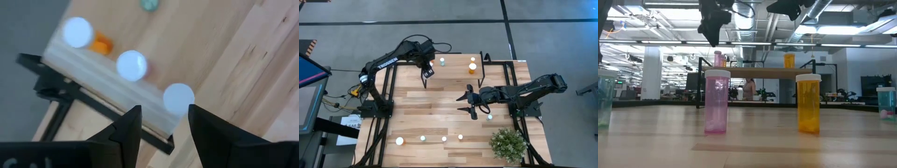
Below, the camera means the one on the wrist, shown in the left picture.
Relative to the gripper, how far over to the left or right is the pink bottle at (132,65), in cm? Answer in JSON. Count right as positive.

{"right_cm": -2.6}

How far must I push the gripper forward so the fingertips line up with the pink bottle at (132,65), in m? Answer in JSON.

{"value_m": 0.029}

